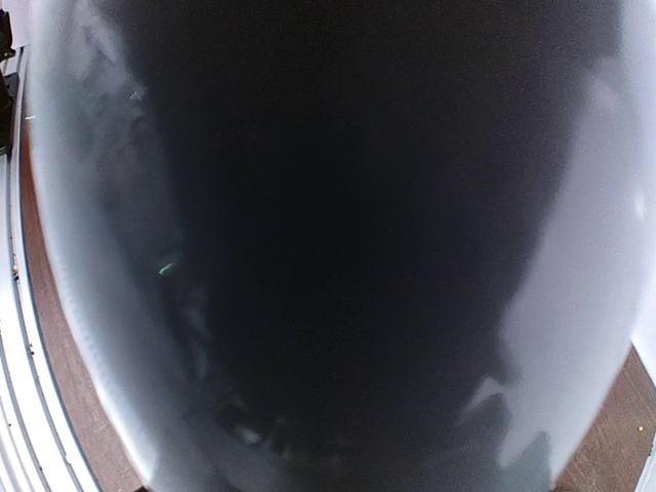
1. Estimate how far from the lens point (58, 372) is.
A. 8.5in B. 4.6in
A
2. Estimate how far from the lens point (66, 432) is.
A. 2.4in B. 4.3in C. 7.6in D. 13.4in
C
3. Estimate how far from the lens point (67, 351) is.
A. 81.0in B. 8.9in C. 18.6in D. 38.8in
B
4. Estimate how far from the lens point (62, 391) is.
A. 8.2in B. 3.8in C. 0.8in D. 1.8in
A
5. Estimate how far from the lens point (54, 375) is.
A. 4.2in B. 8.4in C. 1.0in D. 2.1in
B
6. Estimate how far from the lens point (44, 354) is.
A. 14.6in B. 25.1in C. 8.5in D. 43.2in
C
